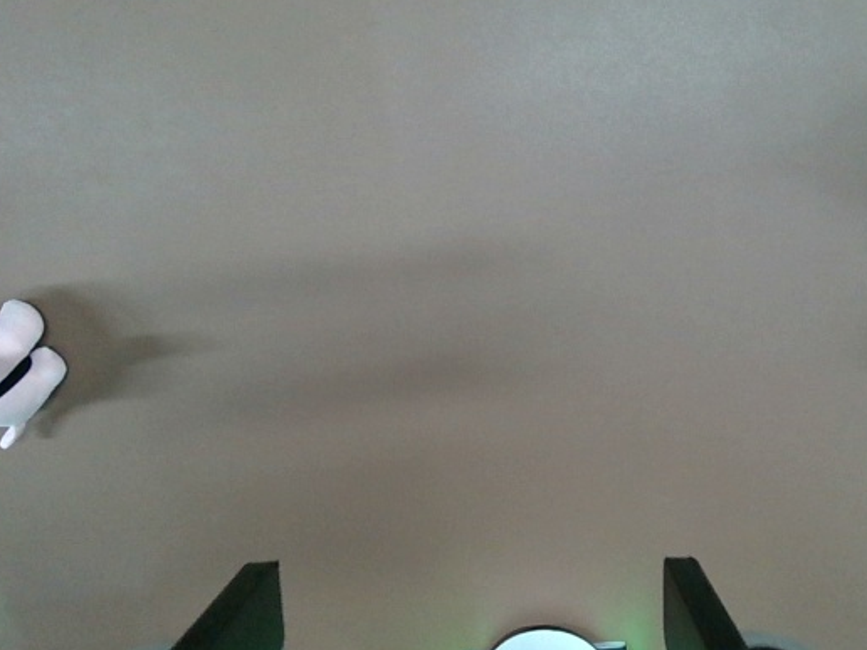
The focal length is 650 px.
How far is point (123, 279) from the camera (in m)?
0.625
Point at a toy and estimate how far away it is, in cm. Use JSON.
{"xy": [17, 373], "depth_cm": 60.2}
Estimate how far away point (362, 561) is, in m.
0.714
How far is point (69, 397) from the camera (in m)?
0.661
